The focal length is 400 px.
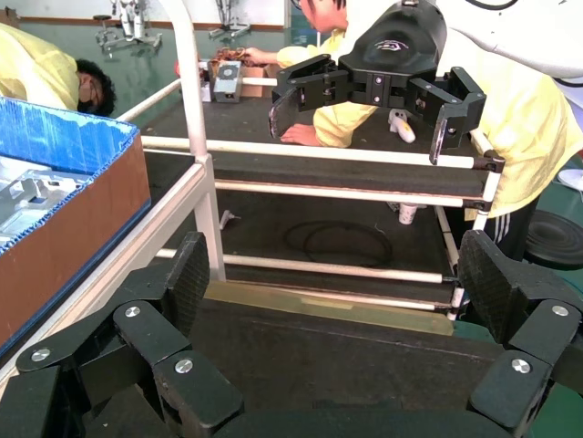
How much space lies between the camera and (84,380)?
0.319 feet

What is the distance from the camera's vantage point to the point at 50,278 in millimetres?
308

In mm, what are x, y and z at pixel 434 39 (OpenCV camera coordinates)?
(129, -160, 350)

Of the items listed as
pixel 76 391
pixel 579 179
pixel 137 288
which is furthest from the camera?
pixel 579 179

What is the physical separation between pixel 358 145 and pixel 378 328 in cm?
69.2

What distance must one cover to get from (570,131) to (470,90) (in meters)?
0.93

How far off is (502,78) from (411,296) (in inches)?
24.37

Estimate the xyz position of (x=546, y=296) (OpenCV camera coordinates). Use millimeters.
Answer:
(72, 22, 108)

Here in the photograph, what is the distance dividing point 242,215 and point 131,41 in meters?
3.99

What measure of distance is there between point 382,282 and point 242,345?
71.9 cm

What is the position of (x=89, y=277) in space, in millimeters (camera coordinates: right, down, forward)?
(-188, 55, 377)

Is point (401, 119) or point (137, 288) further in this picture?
point (401, 119)

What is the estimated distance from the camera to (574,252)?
3.786 feet

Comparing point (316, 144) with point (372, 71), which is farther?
point (316, 144)

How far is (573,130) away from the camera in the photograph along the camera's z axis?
0.99 m

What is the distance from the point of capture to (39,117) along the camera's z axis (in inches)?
17.49

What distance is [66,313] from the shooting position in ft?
1.13

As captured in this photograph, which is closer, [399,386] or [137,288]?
[137,288]

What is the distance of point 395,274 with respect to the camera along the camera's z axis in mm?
1155

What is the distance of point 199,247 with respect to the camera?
0.15 meters

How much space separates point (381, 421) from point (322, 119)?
3.509 feet

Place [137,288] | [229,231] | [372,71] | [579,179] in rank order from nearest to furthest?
[137,288] < [372,71] < [229,231] < [579,179]

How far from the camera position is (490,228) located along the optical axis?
1.07 metres
